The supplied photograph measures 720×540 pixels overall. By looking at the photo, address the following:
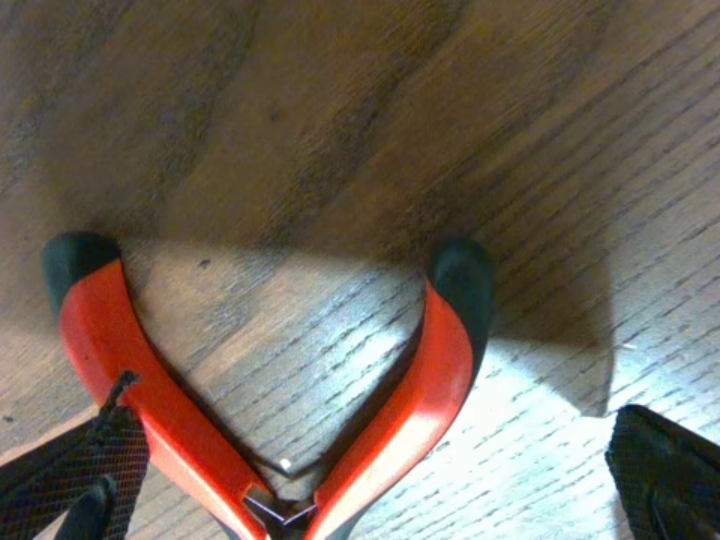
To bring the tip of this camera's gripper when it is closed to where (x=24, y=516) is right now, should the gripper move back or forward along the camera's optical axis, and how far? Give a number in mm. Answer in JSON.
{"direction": "back", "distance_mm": 31}

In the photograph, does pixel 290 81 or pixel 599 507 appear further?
pixel 599 507

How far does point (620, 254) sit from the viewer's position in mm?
89

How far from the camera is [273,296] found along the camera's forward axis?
100 millimetres

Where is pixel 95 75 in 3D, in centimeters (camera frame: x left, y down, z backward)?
(4.8, -3.5, -8.8)

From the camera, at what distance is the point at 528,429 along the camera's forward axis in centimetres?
10.5

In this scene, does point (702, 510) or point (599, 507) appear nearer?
point (702, 510)

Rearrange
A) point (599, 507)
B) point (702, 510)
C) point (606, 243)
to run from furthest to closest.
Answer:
point (599, 507) → point (606, 243) → point (702, 510)

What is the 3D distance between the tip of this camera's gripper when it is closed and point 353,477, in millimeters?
13

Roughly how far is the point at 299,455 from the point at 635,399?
0.075 m

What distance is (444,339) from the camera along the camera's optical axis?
0.090 m

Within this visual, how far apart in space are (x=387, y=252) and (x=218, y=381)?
0.161 feet

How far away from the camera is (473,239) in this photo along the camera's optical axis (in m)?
0.091

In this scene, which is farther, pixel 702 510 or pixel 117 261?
pixel 117 261

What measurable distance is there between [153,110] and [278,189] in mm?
26

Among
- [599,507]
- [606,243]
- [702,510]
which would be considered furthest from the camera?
[599,507]

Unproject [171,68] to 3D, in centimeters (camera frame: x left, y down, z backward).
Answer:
(3.3, -3.6, -8.6)

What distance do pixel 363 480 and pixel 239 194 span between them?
0.210 ft

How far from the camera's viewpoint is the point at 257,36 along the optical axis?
3.25 inches

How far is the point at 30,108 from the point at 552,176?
97 mm

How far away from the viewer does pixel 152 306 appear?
104 millimetres

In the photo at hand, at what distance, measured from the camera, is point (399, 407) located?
0.097 m

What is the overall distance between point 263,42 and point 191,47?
0.042 ft

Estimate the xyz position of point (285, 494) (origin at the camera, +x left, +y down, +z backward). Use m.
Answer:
(0.018, 0.055, -0.119)

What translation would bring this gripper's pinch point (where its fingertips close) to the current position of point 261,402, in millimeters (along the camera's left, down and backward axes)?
(24, -5, -15)

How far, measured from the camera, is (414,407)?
3.72 inches

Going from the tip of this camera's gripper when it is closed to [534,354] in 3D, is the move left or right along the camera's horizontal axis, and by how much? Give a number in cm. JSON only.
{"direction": "right", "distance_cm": 3.3}
